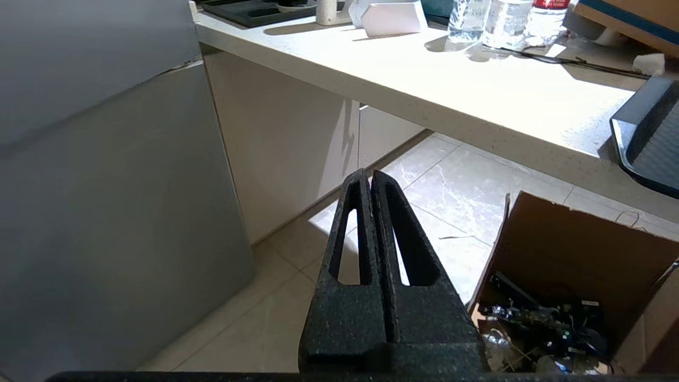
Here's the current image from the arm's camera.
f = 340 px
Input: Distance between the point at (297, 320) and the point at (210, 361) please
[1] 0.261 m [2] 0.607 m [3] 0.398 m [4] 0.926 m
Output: [1] 0.261 m
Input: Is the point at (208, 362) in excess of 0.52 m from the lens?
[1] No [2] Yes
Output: [2] Yes
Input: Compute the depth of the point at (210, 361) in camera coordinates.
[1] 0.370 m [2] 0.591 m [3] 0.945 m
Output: [3] 0.945 m
